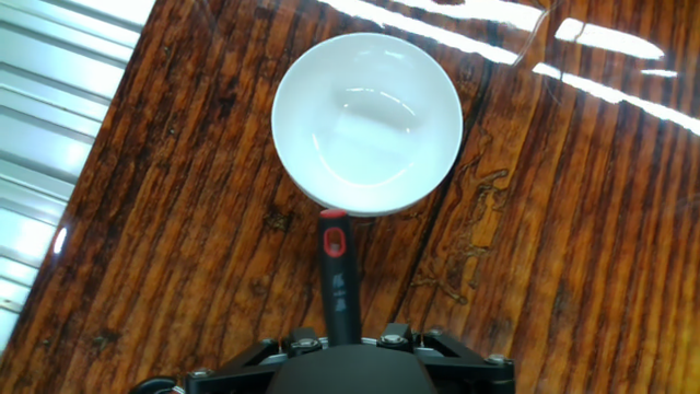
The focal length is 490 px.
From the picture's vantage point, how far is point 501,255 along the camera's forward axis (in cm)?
45.5

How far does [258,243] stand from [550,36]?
1.174 feet

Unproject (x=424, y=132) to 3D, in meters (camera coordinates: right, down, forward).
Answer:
(0.064, -0.064, 0.445)

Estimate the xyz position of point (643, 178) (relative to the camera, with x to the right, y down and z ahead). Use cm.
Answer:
(27.9, -2.4, 47.8)

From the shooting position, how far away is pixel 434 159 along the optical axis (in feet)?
1.383

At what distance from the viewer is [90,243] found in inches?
17.33

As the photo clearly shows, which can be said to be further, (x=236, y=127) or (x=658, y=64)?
(x=658, y=64)

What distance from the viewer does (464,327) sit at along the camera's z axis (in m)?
0.439

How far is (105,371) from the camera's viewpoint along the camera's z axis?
418mm

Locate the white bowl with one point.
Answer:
[366, 120]

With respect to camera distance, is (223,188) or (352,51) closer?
(352,51)

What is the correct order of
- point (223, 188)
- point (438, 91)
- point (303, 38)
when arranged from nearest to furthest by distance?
point (438, 91)
point (223, 188)
point (303, 38)

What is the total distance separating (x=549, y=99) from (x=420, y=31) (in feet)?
0.476

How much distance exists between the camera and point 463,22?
0.504m

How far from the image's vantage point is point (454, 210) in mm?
462

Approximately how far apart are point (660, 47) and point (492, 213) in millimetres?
256

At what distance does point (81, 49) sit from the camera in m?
0.479

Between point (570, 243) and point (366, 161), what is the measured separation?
20.4 cm
